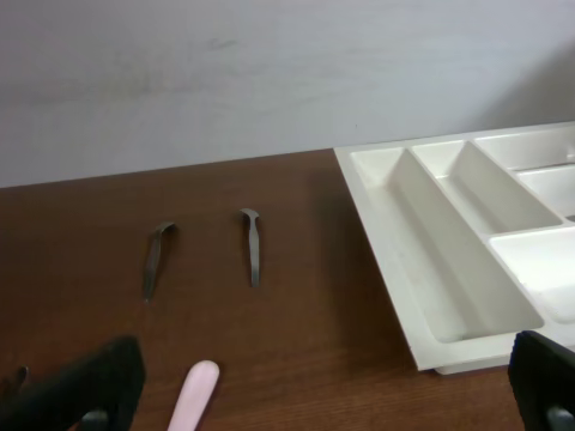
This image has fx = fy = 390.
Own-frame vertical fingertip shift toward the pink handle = down
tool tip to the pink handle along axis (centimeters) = 12
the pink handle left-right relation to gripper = left
